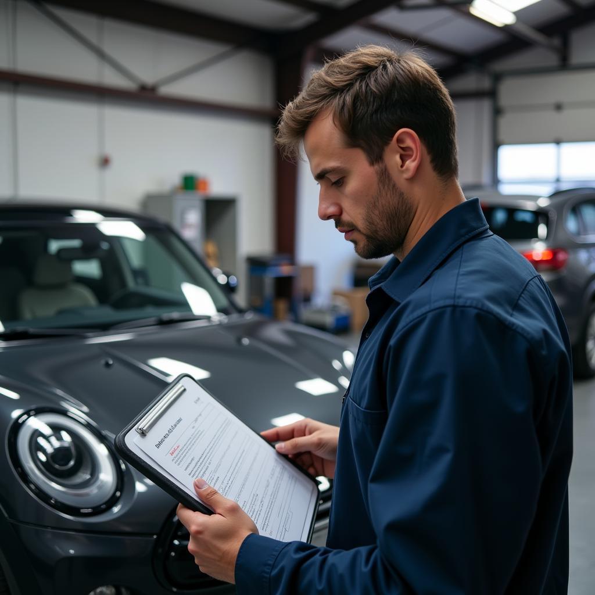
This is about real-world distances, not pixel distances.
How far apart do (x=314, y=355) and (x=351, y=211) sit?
1.49m

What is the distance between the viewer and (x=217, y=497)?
1019mm

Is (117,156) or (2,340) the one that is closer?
(2,340)

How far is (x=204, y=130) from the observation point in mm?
7816

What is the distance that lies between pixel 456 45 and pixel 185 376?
10.5 m

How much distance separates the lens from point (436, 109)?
0.93m

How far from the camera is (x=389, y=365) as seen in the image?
32.9 inches

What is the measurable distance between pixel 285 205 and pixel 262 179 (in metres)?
0.48

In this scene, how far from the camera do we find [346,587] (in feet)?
2.72

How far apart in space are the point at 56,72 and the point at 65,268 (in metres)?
4.33

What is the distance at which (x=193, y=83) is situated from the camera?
7.62 meters

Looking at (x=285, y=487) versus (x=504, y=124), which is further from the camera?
(x=504, y=124)

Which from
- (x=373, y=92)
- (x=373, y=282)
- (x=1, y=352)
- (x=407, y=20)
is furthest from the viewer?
(x=407, y=20)

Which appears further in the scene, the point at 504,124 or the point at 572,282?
the point at 504,124

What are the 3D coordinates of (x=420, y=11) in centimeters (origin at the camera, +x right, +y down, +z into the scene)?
(166, -386, 866)

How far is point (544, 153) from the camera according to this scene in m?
10.7

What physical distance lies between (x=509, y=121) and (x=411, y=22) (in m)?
2.79

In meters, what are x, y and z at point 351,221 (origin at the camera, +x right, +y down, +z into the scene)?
(0.08, -0.12, 0.99)

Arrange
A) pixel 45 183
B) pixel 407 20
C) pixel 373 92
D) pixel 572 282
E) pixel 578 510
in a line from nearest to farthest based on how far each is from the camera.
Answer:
pixel 373 92 < pixel 578 510 < pixel 572 282 < pixel 45 183 < pixel 407 20

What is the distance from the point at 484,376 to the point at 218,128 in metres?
7.66

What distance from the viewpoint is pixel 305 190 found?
9.46 meters

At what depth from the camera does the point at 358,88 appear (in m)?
0.94

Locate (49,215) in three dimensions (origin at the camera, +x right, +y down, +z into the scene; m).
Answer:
(-1.01, -0.33, 2.62)
